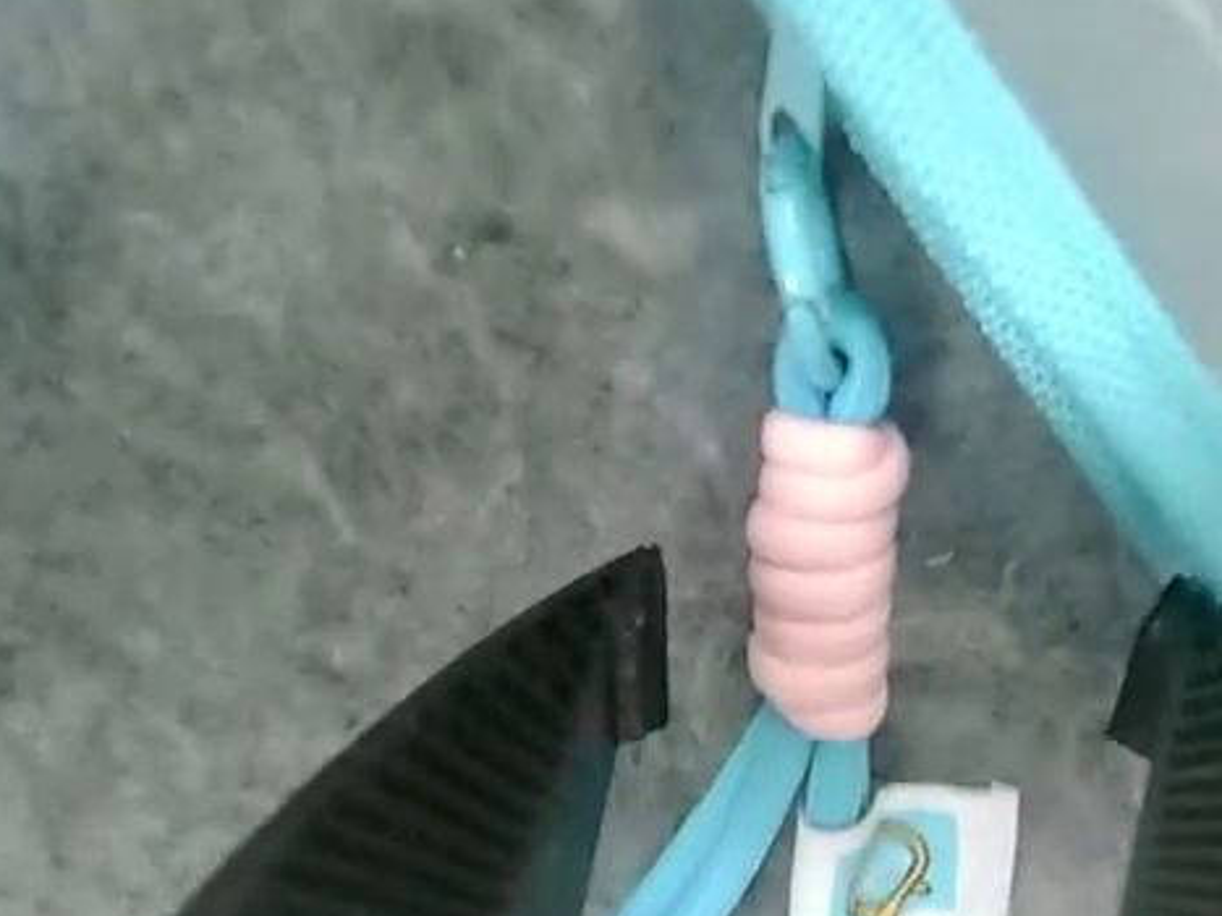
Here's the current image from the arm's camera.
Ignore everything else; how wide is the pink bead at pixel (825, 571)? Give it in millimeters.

The pink bead at pixel (825, 571) is roughly 15 millimeters across.

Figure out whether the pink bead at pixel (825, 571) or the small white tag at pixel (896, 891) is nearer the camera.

From the camera's viewpoint, the closer of the small white tag at pixel (896, 891) and the pink bead at pixel (825, 571) is the pink bead.

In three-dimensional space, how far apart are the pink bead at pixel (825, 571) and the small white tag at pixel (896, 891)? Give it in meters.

Measured in 3D, the distance from the pink bead at pixel (825, 571) to the small white tag at pixel (896, 891) is 0.053 meters.

